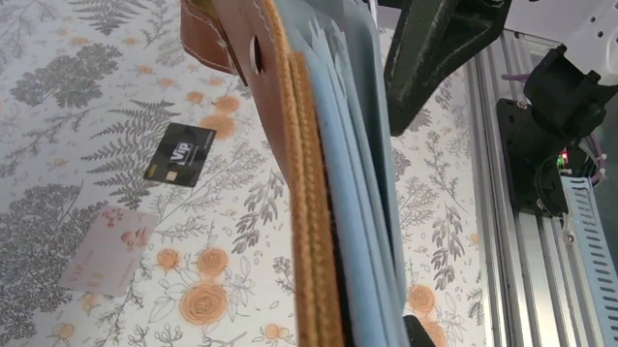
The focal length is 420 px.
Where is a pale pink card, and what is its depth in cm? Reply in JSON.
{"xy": [99, 271], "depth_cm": 36.4}
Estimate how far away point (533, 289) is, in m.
0.44
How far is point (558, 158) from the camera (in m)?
0.56
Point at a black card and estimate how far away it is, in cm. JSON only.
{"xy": [182, 152], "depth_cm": 45.9}
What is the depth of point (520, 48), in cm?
73.7
